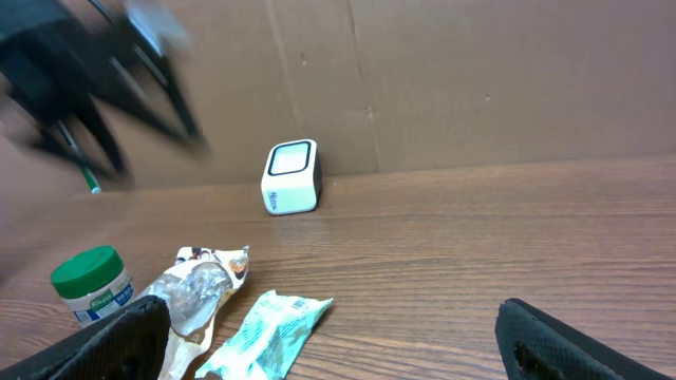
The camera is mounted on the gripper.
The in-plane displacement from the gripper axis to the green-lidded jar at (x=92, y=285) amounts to 0.264 m left and 0.177 m down.
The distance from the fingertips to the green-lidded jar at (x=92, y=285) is 0.385 m.
